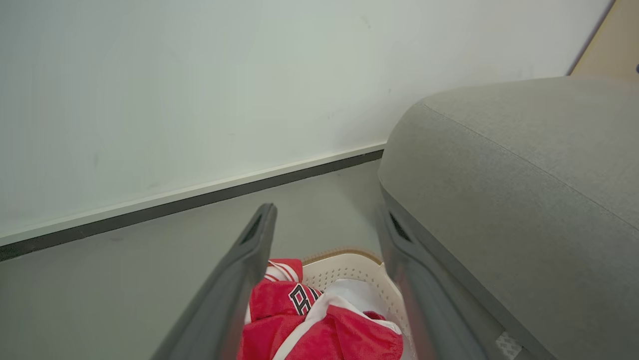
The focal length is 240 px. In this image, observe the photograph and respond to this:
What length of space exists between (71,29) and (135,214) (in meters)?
0.399

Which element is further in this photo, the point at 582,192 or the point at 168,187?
the point at 168,187

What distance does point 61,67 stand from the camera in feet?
1.241

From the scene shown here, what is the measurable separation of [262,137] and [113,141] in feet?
1.040

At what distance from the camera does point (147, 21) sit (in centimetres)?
39.8

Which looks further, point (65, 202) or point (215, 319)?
point (65, 202)

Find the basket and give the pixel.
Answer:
(350, 265)

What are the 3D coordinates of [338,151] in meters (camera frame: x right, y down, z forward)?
(0.061, -0.128, 0.803)

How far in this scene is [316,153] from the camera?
0.764 metres

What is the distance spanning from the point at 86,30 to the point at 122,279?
469 millimetres

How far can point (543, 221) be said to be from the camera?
33.7cm

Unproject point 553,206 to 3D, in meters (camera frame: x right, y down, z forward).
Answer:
(0.330, 0.023, 0.329)

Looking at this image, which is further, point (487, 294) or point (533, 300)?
point (487, 294)

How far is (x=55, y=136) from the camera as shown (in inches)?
16.90

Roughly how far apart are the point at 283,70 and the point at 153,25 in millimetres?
256

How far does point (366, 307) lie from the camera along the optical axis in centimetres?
43.3

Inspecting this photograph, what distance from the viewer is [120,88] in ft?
1.430

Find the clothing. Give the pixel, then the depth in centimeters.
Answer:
(299,319), 36.6 centimeters

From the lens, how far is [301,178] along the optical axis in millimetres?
792
